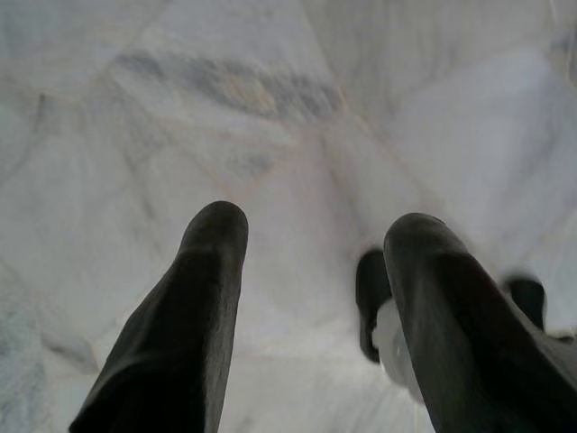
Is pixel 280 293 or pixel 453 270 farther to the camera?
pixel 280 293

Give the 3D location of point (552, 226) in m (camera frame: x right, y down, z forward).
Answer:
(0.440, 0.021, 0.617)

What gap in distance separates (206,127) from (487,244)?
52.2 centimetres

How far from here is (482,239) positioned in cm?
62.3

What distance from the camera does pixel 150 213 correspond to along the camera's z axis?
2.136 ft

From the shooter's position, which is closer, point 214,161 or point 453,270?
point 453,270

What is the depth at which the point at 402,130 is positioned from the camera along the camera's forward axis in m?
0.617

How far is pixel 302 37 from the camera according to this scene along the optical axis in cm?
61.5

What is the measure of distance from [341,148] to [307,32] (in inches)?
7.98

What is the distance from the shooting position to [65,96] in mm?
650

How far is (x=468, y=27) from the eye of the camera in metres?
0.605

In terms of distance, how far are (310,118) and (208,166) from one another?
194mm

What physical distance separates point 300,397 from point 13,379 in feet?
1.760

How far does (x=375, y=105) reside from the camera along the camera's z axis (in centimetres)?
61.6

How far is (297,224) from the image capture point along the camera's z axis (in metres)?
0.634

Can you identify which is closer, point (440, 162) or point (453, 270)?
point (453, 270)

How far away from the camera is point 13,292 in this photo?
2.204 ft

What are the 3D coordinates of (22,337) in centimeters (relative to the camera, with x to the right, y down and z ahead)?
(-50.3, 23.0, 67.5)

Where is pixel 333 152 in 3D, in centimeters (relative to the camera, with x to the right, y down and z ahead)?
(6.9, -10.6, 62.4)

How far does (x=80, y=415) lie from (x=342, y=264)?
58.1 cm

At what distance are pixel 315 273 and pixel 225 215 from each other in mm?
540
